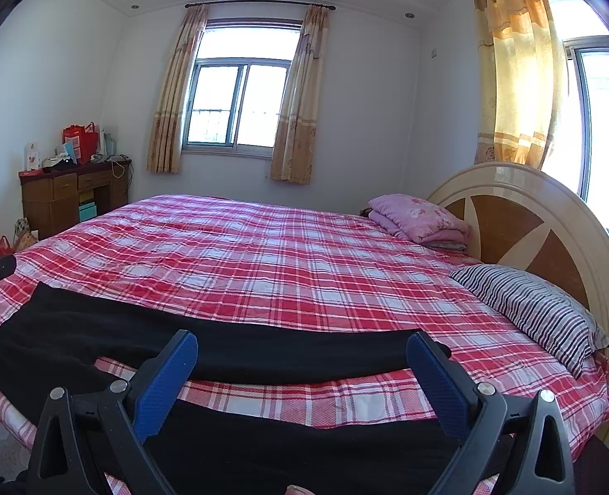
the point at (511, 184) z distance from camera = 88.2 cm.
lens-to-point at (308, 427) distance = 24.2 cm.
measured distance the point at (125, 171) to the point at (511, 184) = 305.3 cm.
the point at (308, 427) / the point at (123, 430) distance = 26.2 cm.
